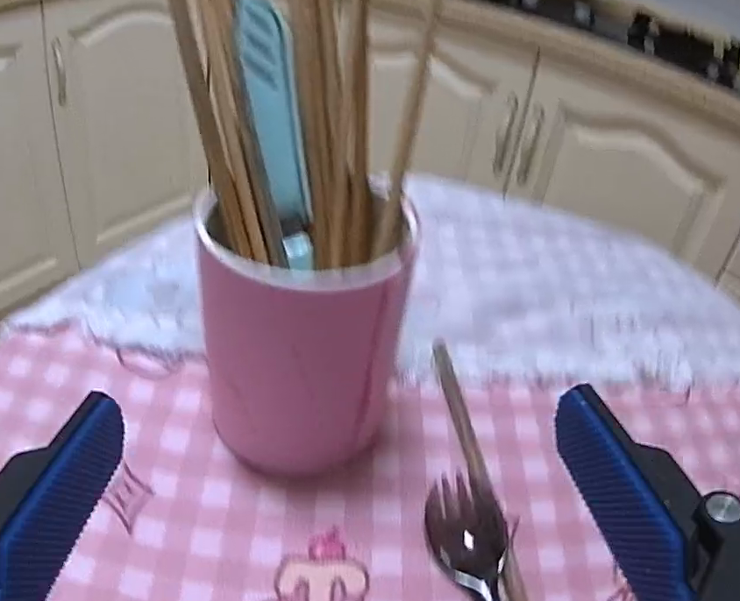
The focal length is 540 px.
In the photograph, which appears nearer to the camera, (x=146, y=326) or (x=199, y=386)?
(x=199, y=386)

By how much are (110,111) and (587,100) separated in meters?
0.980

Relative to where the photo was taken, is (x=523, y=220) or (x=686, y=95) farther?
(x=686, y=95)

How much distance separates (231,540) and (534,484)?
138 millimetres

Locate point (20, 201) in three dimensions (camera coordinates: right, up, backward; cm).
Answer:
(-74.9, 19.8, -97.2)

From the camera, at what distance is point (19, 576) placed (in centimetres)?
6.3

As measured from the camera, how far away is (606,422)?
0.099 m

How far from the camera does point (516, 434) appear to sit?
0.261m

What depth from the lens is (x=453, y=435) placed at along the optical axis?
0.257 meters

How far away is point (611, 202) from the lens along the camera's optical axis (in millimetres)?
803

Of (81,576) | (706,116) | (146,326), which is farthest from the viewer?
(706,116)

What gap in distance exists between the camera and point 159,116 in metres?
1.176

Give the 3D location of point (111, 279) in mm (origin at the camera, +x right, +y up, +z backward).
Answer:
(-157, 10, -304)

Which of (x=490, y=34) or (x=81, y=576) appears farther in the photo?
(x=490, y=34)

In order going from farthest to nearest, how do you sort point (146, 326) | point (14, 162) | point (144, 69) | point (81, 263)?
point (81, 263) → point (144, 69) → point (14, 162) → point (146, 326)

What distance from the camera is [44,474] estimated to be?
7.9 cm

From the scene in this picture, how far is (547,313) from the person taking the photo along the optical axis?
0.331m

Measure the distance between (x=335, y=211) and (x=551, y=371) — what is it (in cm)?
16.0

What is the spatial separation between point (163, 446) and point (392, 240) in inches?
5.43

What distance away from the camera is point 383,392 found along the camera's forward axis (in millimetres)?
223

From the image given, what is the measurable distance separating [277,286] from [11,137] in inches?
41.25

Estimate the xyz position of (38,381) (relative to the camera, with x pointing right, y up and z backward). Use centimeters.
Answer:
(-16.9, -4.6, -23.8)

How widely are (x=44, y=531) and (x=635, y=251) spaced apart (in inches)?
17.00
